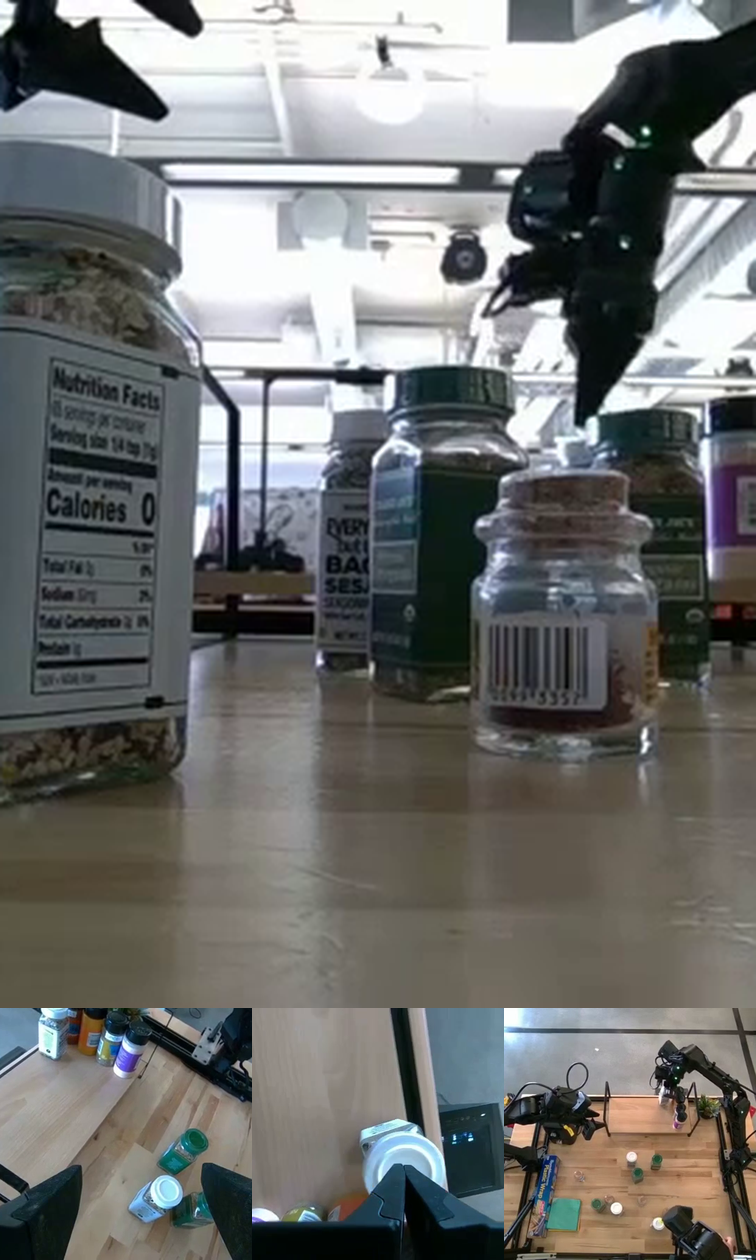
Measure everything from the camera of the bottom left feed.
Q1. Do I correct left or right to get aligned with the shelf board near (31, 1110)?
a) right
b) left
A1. b

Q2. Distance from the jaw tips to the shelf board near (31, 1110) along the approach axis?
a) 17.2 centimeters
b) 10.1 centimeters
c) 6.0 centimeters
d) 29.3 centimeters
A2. d

